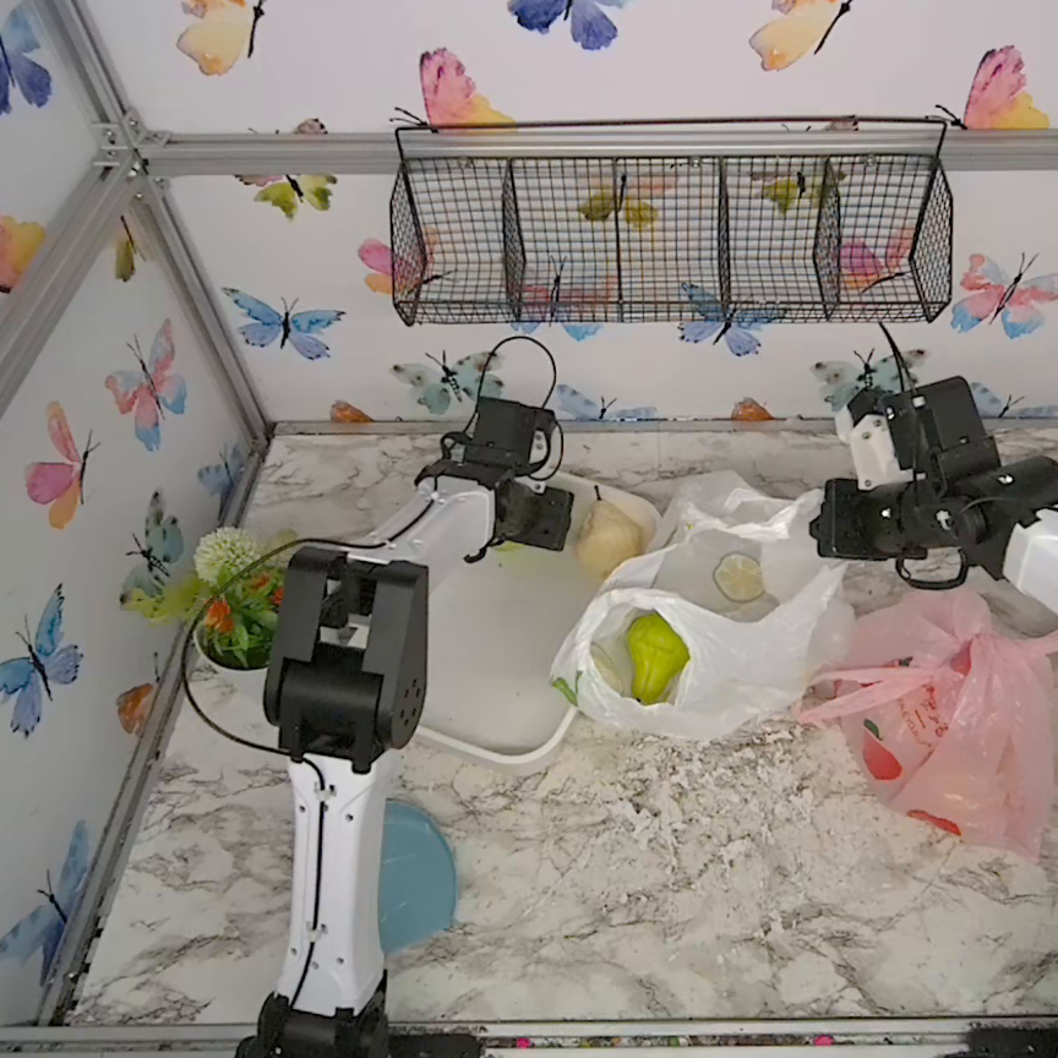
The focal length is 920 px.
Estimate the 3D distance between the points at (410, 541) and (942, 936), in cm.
58.9
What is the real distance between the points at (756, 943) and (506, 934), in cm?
22.5
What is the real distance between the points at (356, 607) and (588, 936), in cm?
39.7
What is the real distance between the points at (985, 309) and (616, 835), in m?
0.76
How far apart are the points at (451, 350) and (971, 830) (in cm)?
82.3
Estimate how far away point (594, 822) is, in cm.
89.6
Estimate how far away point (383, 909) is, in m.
0.84
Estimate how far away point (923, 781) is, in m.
0.86
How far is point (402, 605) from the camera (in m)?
0.61
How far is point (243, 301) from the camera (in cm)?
112.3
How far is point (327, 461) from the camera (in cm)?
120.3
